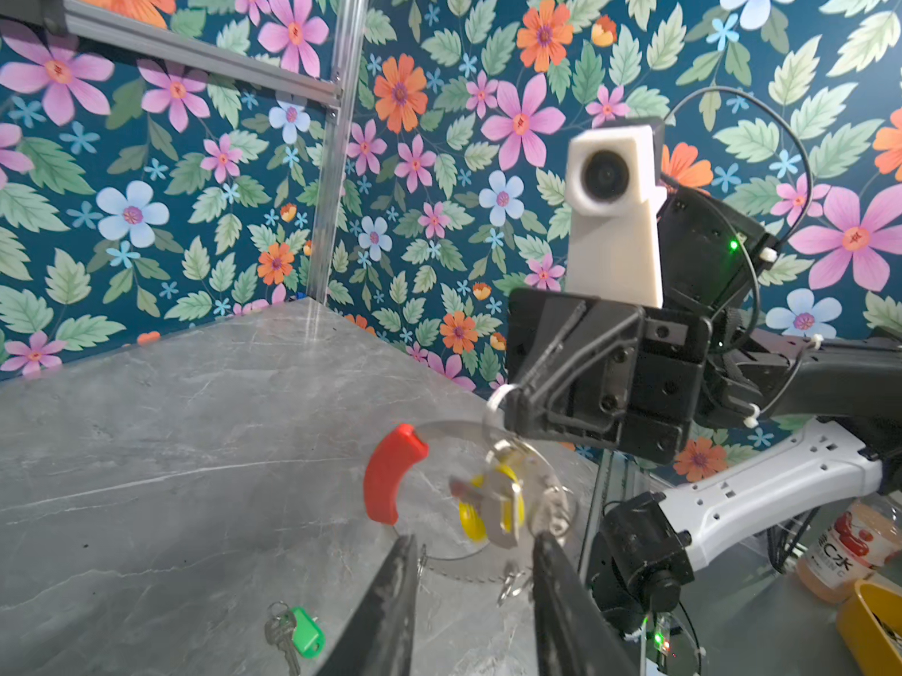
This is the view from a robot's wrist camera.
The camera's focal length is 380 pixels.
**Question:** Looking at the wrist camera feed, what's the up/down separation between the green key at [297, 635] and the gripper's pointing line?
1: 29.9 centimeters down
2: 29.9 centimeters up
**Answer:** 1

**Question:** Does the green key at [297, 635] appear on the left or right relative to the tool tip?
1: left
2: right
**Answer:** 1

**Question:** I need the approach-axis distance from the fingertips to the green key at [297, 635].
1: 7.3 centimeters
2: 14.1 centimeters
**Answer:** 2

